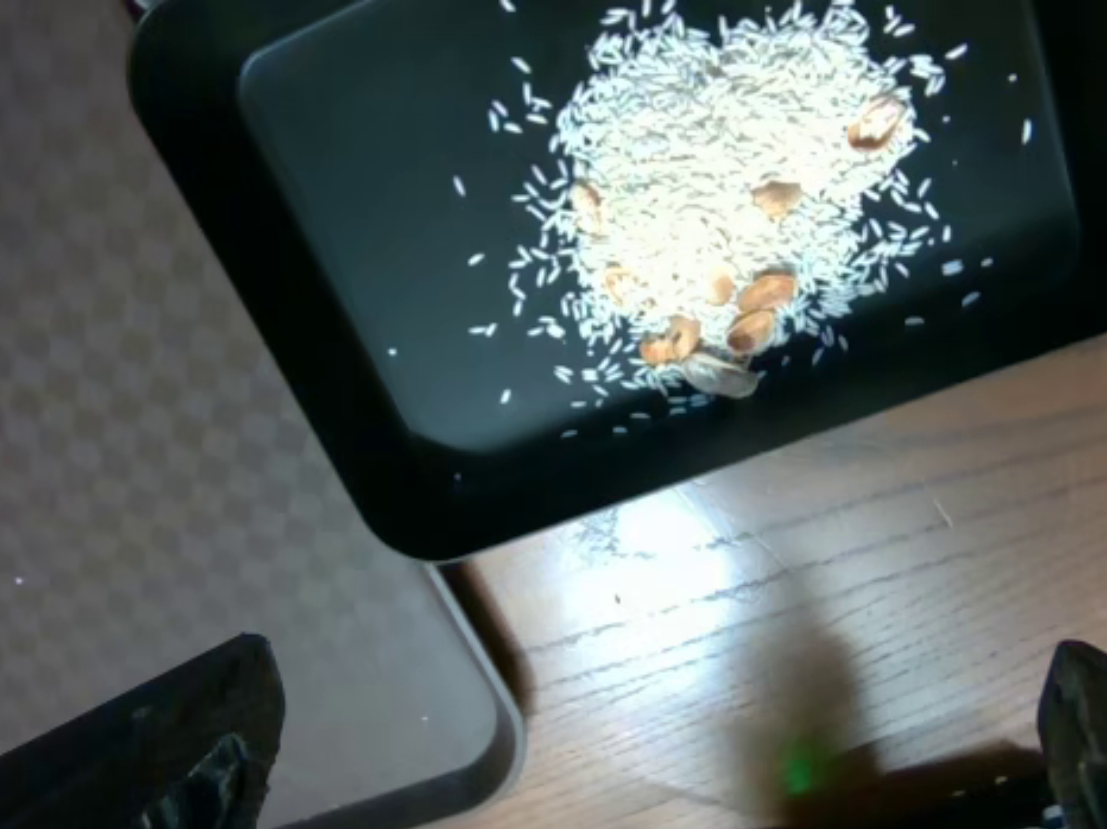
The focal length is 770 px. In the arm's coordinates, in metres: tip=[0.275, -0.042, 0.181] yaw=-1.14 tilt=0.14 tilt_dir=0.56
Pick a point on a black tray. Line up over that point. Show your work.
Black tray: at (312, 98)
Going straight down, the gripper lands at: (663, 368)
Gap right in the picture ≈ -0.117 m
Gap up in the picture ≈ 0.089 m
Picture right, in the arm's axes = (cos(yaw), sin(yaw)) = (cos(-1.14), sin(-1.14)) = (0.418, -0.909)
Picture up, in the arm's axes = (-sin(yaw), cos(yaw)) = (0.909, 0.418)
Move = gap right × picture right + gap up × picture up = -0.117 × (0.418, -0.909) + 0.089 × (0.909, 0.418) = (0.032, 0.144) m
New position = tip + move = (0.275, -0.042) + (0.032, 0.144) = (0.307, 0.102) m
Length of the move = √(0.032² + 0.144²) = 0.148 m
Lined up before moving (within 0.02 m)? 0.148 ≥ 0.02, so no
